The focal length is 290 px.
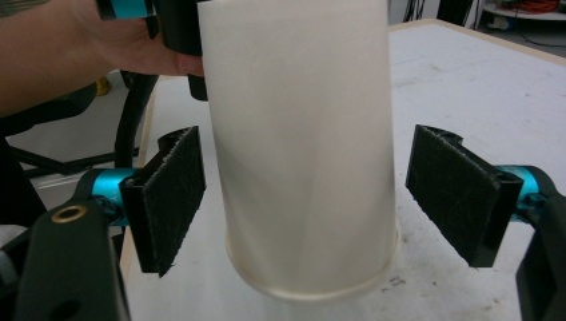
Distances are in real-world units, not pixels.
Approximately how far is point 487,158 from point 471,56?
23.8cm

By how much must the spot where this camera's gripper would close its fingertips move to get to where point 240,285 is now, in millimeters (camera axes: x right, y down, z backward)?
(-35, 72, -69)

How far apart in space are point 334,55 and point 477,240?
6.2cm

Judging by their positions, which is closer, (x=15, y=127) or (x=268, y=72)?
(x=268, y=72)

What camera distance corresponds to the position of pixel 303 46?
7.4 centimetres

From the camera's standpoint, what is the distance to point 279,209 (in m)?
0.087

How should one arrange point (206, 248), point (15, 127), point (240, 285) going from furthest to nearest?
point (15, 127), point (206, 248), point (240, 285)

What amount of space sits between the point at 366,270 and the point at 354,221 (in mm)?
19

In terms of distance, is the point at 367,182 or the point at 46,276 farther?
the point at 367,182

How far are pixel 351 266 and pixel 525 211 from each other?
49 millimetres

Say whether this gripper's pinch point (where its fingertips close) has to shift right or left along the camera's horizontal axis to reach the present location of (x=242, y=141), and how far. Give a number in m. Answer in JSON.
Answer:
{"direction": "left", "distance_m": 0.021}

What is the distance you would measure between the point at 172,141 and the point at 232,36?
0.121 feet

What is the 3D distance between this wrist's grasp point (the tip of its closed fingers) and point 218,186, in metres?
0.157

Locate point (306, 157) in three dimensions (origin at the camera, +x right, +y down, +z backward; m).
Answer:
(0.007, -0.001, -0.082)

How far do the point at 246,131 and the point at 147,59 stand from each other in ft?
0.554

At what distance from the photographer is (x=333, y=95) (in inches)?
3.07

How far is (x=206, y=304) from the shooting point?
6.85 inches

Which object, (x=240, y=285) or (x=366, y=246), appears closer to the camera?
(x=366, y=246)

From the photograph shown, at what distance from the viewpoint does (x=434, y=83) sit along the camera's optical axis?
35.7 cm

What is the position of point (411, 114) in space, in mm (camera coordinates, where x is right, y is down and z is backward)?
(138, -49, -309)

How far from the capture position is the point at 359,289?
3.75 inches

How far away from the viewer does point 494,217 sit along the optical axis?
7.2cm

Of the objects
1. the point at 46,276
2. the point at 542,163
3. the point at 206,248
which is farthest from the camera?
the point at 542,163

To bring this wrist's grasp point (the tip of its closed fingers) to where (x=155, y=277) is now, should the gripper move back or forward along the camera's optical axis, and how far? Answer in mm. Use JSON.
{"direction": "forward", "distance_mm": 79}

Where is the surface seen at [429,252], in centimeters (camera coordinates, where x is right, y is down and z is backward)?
(9.3, 5.9, -18.4)

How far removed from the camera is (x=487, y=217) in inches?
2.87

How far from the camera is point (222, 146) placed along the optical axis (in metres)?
0.092
